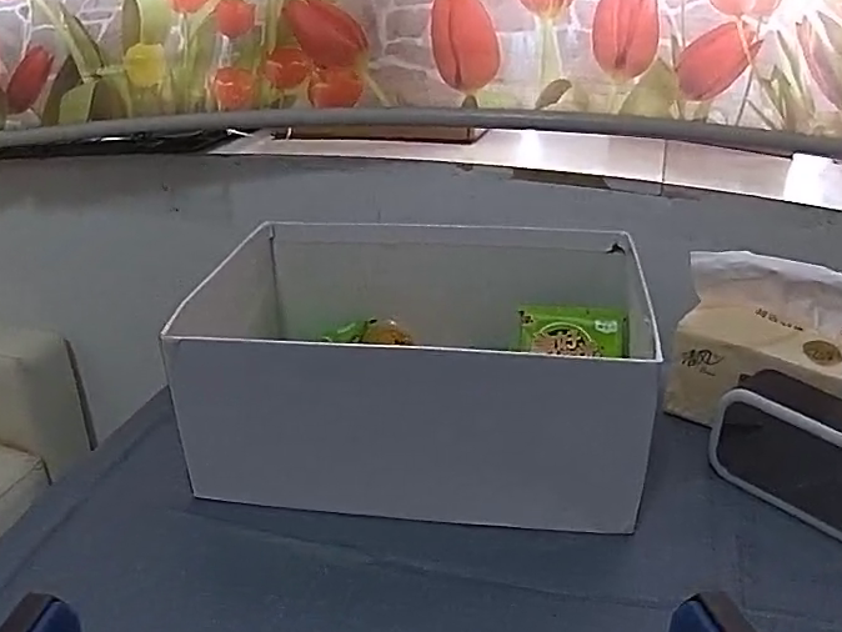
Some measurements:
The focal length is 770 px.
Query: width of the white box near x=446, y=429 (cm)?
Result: 28.1 centimetres
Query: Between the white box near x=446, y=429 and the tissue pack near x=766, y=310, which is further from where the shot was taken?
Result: the tissue pack
